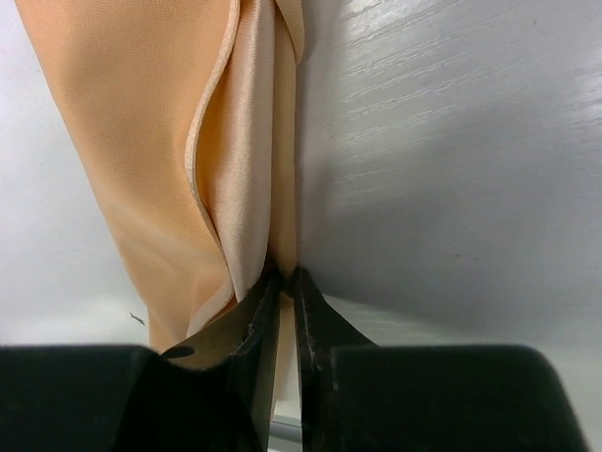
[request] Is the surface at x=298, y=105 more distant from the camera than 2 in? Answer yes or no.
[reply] yes
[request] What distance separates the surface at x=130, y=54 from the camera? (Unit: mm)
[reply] about 116 mm
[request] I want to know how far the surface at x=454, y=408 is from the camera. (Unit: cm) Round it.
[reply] about 3 cm
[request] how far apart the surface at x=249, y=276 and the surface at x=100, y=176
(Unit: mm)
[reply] about 68 mm
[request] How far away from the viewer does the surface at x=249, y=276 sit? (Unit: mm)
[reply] about 131 mm
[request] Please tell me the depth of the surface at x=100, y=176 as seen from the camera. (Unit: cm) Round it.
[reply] about 14 cm
